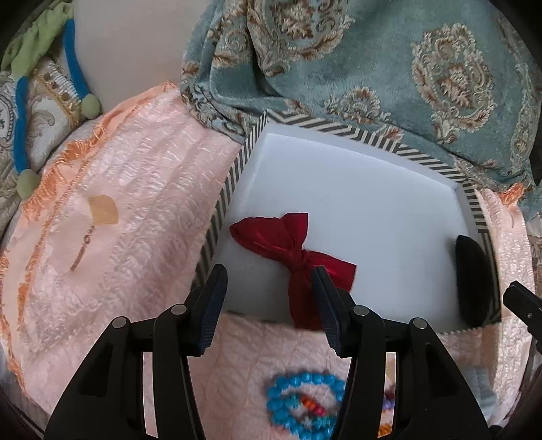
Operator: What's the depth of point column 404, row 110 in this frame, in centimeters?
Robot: 24.5 cm
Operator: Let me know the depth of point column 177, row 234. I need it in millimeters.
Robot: 170 mm
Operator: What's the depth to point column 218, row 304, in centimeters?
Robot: 9.5 cm
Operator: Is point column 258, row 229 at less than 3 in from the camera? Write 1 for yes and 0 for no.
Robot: 0
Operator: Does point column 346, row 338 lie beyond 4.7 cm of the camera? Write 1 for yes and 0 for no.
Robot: 1
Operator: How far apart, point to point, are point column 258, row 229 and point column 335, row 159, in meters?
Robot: 0.146 m
